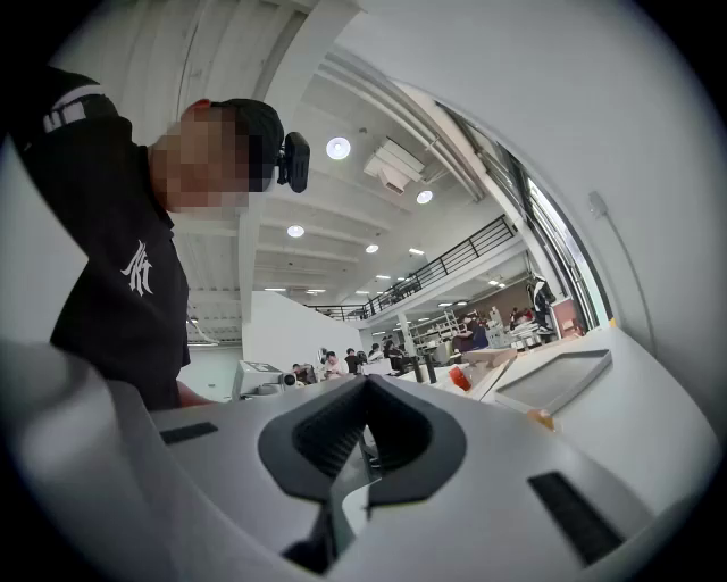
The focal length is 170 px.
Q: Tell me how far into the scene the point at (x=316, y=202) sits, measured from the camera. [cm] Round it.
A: 406 cm
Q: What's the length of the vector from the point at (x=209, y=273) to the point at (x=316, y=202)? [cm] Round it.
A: 303 cm
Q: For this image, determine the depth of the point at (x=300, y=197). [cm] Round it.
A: 379 cm
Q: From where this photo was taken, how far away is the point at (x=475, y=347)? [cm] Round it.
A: 276 cm
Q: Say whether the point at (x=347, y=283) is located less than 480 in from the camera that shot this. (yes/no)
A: yes
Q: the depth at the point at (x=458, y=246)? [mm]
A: 4364 mm
